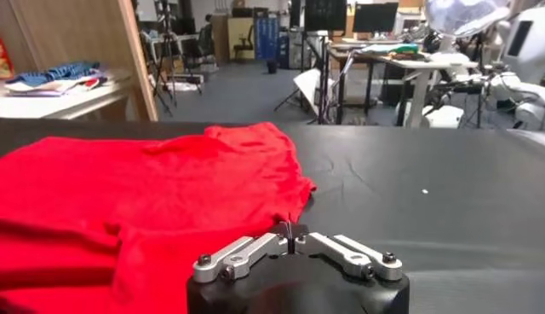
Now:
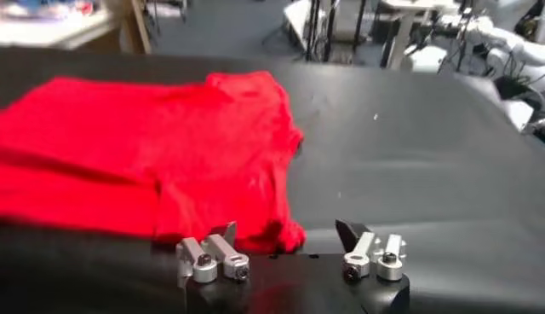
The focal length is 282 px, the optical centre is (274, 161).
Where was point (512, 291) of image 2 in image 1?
out of view
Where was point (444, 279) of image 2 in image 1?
out of view
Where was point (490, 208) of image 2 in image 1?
out of view
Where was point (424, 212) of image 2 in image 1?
out of view
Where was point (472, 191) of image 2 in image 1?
out of view
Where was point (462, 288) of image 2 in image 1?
out of view
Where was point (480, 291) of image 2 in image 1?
out of view
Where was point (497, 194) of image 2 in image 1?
out of view
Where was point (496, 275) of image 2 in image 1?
out of view
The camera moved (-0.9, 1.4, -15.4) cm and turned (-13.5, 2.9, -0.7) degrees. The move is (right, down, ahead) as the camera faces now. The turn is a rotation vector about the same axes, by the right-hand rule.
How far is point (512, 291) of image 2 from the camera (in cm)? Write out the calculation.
Match in image 1: out of view, so can't triangulate
Depth by eye ≈ 27.9 cm
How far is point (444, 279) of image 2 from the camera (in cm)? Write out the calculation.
Match in image 1: out of view, so can't triangulate
Depth by eye ≈ 28.8 cm
